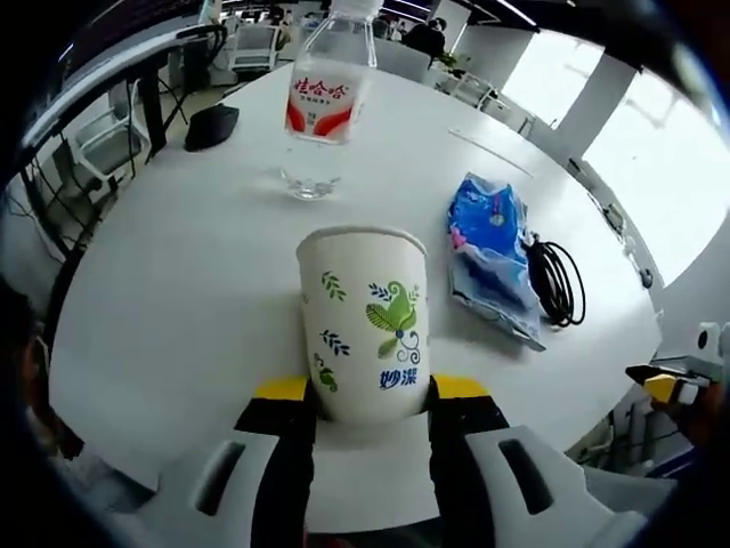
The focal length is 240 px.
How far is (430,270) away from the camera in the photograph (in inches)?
7.63

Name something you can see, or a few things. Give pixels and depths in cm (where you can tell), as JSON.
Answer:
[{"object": "clear water bottle", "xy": [317, 109]}, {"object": "blue packet", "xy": [491, 246]}, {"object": "white paper cup", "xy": [363, 327], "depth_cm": 9.0}, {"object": "coiled black cable", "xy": [557, 285]}, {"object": "white round table", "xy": [184, 285], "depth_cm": 12.4}]

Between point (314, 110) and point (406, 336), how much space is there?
0.14 metres

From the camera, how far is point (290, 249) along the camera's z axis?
0.540 feet

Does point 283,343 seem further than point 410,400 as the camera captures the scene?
Yes

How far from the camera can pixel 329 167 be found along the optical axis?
0.17 metres

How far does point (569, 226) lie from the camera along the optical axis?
41.6 cm

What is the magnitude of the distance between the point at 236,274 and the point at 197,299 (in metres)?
0.03

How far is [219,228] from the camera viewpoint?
0.15 meters

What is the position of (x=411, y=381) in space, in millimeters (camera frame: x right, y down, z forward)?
(16, 45, 91)

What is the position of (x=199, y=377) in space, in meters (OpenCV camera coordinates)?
(-0.098, 0.059, 0.100)

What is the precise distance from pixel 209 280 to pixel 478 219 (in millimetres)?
241

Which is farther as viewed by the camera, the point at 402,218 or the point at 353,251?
the point at 402,218

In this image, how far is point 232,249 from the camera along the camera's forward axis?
15.0 centimetres

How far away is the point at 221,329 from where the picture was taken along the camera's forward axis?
0.394ft

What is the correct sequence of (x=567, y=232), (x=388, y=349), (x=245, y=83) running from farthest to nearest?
(x=245, y=83) → (x=567, y=232) → (x=388, y=349)

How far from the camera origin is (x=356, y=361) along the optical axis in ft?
0.29

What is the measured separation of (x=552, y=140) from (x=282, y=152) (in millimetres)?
1806
